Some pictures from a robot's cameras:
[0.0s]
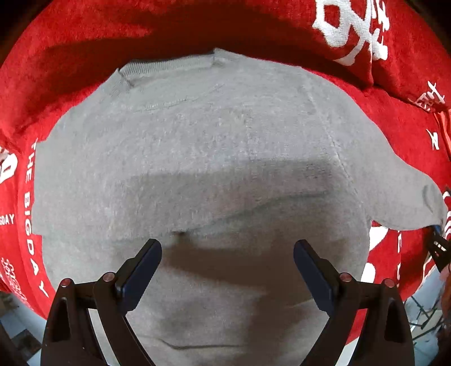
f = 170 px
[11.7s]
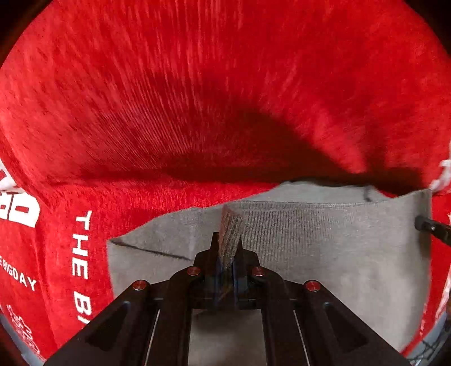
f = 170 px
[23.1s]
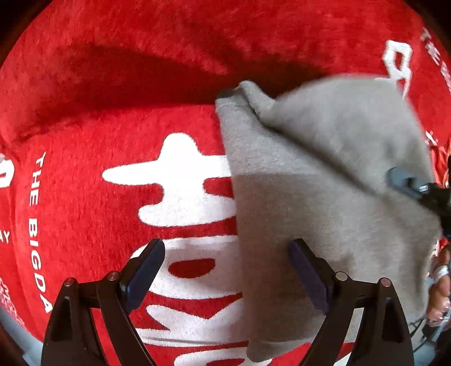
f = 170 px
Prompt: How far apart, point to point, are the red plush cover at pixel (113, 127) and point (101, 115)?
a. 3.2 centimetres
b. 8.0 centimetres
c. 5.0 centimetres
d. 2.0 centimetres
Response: a

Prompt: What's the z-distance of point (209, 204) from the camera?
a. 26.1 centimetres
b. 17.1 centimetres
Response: b

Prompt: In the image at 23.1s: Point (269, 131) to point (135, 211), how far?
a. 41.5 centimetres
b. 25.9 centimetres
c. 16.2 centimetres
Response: c

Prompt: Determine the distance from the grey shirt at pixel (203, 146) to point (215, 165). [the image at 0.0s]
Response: 2.1 centimetres

